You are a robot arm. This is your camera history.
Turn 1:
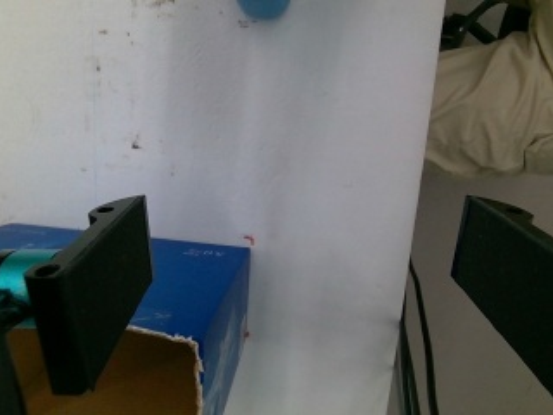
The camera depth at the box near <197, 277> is 268 millimetres.
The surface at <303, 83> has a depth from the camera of 319 millimetres.
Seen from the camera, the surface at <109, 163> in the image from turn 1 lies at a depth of 347 millimetres.
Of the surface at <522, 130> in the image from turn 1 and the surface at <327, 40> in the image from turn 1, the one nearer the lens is the surface at <327, 40> in the image from turn 1.
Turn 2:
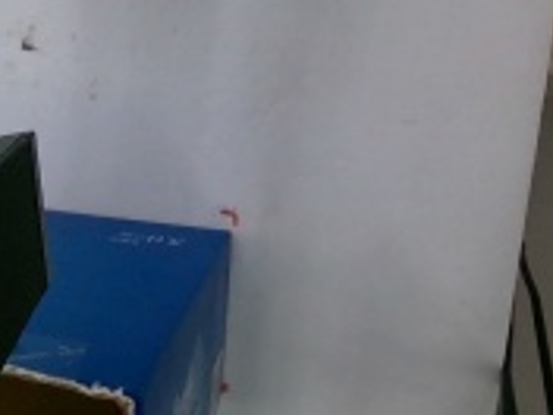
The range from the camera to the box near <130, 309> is 252 millimetres.
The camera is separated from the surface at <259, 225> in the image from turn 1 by 344 millimetres.
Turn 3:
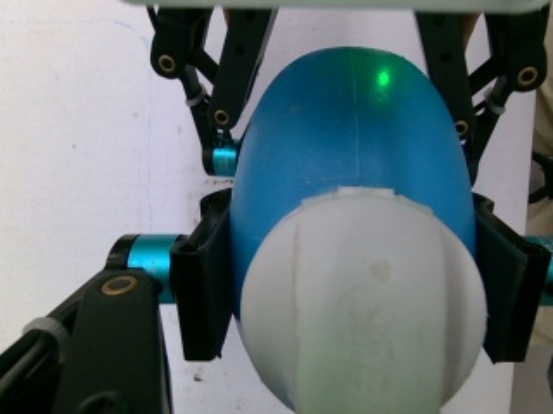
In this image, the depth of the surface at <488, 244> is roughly 81 millimetres.
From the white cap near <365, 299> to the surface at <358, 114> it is 38 millimetres.
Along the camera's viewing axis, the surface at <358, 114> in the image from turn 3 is 74 millimetres out.
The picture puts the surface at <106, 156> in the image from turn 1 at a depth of 346 millimetres.
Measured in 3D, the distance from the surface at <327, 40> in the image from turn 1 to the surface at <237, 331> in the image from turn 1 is 251 millimetres.
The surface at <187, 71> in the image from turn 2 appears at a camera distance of 335 millimetres.
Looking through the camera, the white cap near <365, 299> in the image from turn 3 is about 55 millimetres away.
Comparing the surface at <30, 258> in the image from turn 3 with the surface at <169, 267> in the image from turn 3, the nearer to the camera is the surface at <169, 267> in the image from turn 3.
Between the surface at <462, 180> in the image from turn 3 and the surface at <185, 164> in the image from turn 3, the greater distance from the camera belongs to the surface at <185, 164> in the image from turn 3.
